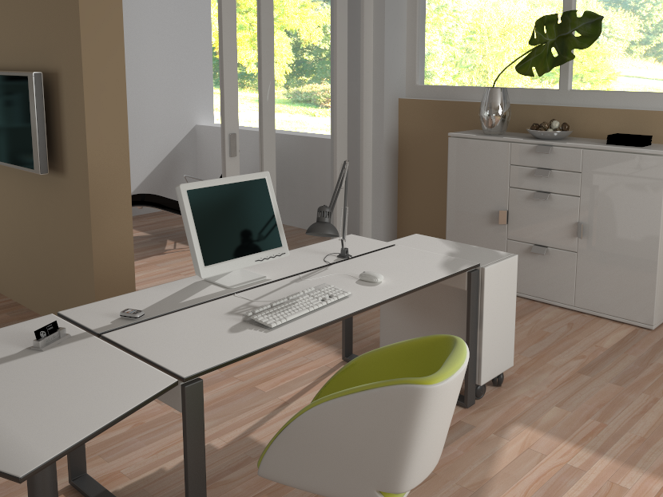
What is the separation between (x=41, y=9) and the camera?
12.9 ft

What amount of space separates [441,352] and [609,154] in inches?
104

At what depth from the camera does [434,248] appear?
355cm

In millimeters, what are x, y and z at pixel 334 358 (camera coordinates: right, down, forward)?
(17, 596, 3932)

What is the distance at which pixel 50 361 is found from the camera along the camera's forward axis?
2.23 m

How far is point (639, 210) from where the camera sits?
13.6 feet

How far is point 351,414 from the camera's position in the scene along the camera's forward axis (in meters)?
1.92

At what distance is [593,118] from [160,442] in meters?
3.35

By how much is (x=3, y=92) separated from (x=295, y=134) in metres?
1.92

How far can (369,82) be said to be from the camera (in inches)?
220

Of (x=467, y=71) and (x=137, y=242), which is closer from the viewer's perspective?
(x=467, y=71)

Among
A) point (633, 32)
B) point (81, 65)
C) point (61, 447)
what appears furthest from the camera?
point (633, 32)

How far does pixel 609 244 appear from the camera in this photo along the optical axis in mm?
4334

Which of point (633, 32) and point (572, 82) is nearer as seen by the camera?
point (633, 32)

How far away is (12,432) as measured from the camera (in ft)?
6.01

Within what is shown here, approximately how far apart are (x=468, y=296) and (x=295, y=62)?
247cm

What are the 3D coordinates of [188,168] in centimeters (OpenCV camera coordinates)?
(-158, -89, 778)

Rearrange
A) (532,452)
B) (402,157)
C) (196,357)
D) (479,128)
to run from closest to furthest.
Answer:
(196,357) < (532,452) < (479,128) < (402,157)

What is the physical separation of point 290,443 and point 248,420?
132 cm

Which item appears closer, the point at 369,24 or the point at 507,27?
the point at 507,27

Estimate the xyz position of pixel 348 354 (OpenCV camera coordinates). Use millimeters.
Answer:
(95, 571, 3902)

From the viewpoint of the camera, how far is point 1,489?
282 cm

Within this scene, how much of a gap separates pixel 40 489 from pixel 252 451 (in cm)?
107
